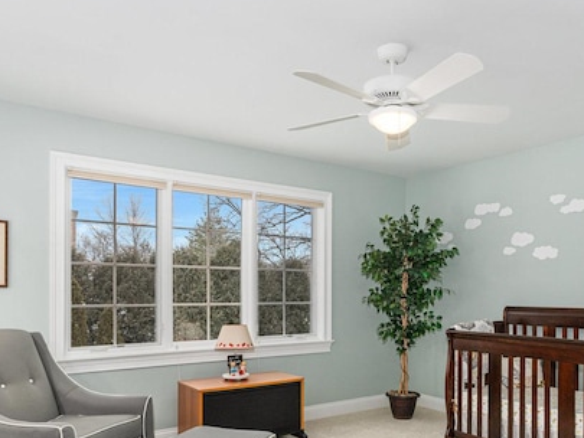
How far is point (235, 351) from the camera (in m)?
3.896
